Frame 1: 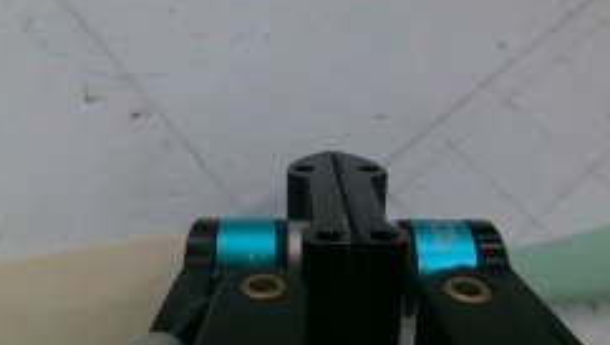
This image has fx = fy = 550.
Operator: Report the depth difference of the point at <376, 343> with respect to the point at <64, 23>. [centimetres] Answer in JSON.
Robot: {"result_cm": -6.3}
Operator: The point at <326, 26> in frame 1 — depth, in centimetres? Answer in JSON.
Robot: {"result_cm": 14.4}
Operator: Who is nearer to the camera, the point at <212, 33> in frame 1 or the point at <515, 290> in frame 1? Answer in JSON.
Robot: {"result": "point at <515, 290> in frame 1"}
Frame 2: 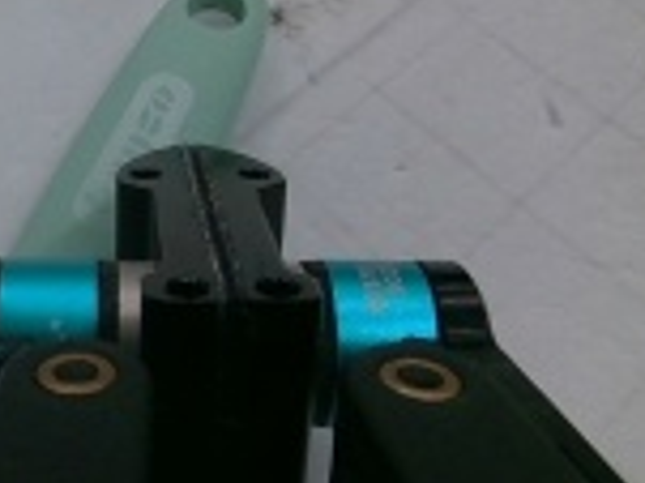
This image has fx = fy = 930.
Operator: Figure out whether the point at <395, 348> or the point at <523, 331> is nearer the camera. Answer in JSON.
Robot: {"result": "point at <395, 348>"}
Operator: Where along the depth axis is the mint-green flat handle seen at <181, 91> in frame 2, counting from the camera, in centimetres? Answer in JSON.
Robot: {"result_cm": 10.8}
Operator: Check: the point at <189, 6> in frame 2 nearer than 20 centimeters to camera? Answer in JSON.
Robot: {"result": true}
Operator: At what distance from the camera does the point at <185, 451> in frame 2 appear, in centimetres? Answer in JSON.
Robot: {"result_cm": 7.6}
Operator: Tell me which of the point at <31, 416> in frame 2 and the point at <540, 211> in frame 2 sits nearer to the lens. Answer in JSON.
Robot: {"result": "point at <31, 416> in frame 2"}
